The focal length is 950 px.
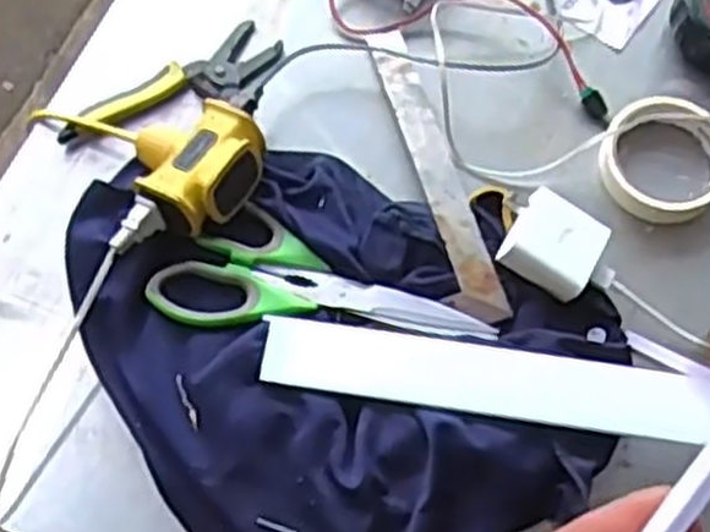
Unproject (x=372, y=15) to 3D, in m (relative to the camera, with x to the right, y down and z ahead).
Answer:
(0.014, -0.197, 0.745)

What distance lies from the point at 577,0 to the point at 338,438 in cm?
40.5

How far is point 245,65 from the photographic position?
2.384 ft

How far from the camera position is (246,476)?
601mm

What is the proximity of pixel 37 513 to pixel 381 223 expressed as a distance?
0.950 ft

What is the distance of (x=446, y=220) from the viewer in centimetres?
65.6

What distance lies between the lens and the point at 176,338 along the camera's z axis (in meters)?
0.630

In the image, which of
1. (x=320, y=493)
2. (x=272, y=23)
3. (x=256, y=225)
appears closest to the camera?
(x=320, y=493)

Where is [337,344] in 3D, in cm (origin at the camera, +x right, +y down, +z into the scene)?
(-1.1, 5.0, 60.6)

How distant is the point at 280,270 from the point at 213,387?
0.089 metres

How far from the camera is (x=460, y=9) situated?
73.0cm

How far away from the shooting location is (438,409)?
0.584 m

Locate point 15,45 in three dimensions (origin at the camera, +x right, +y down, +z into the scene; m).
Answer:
(-0.594, -0.387, 1.711)

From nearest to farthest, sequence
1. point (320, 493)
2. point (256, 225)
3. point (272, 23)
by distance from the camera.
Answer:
point (320, 493)
point (256, 225)
point (272, 23)

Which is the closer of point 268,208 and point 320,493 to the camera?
point 320,493

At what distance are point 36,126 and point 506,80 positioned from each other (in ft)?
1.148

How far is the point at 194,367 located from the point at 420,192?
0.641ft

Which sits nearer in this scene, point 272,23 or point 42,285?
point 42,285

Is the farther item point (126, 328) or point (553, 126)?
point (553, 126)

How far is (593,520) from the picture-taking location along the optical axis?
7.73 inches

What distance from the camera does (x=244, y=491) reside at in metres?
0.600

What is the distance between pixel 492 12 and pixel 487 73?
2.22 inches

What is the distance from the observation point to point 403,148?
2.249ft
